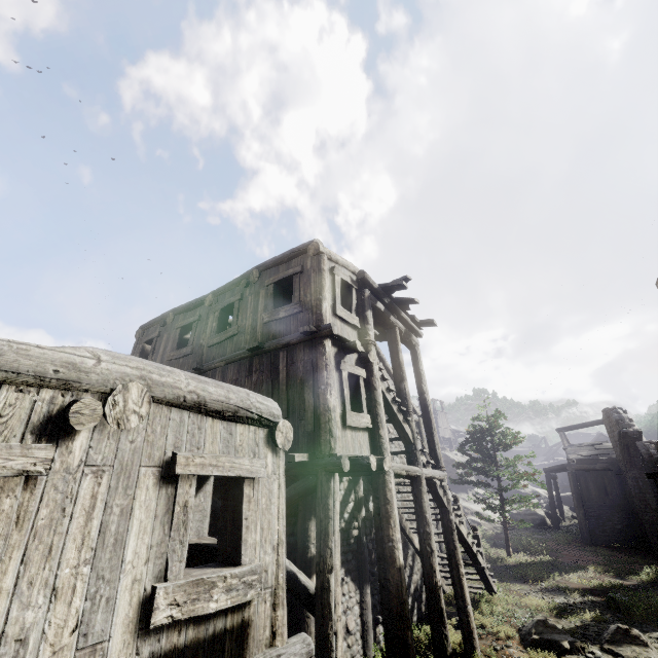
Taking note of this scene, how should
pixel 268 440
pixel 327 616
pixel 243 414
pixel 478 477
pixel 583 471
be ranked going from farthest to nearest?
pixel 478 477, pixel 583 471, pixel 327 616, pixel 268 440, pixel 243 414

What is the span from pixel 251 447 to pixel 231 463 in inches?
19.3

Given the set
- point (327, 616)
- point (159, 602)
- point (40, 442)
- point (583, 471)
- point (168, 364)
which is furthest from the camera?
point (583, 471)

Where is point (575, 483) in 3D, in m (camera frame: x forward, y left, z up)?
(23.69, -17.73, -11.14)

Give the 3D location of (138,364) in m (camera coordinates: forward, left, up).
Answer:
(3.38, 1.96, -0.36)

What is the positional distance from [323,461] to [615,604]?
14.5 metres

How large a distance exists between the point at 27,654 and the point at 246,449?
2.36 meters

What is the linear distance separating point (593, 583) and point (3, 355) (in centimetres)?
2198

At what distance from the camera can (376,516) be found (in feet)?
24.7

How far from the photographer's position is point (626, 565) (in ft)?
57.2

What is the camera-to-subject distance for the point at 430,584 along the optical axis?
840 centimetres

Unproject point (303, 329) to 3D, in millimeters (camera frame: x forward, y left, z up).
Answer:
(7449, 570, -12)

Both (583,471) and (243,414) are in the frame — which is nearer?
(243,414)

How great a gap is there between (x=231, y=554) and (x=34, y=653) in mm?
1826

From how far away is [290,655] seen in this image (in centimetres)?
383

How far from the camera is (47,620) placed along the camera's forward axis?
2.34m

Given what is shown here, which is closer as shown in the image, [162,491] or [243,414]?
[162,491]

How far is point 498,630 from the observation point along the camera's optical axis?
1066cm

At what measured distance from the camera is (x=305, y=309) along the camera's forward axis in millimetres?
8289

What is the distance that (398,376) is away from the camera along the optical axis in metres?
11.0

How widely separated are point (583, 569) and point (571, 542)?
6.92 meters

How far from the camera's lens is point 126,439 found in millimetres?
3102

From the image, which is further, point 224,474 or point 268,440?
point 268,440
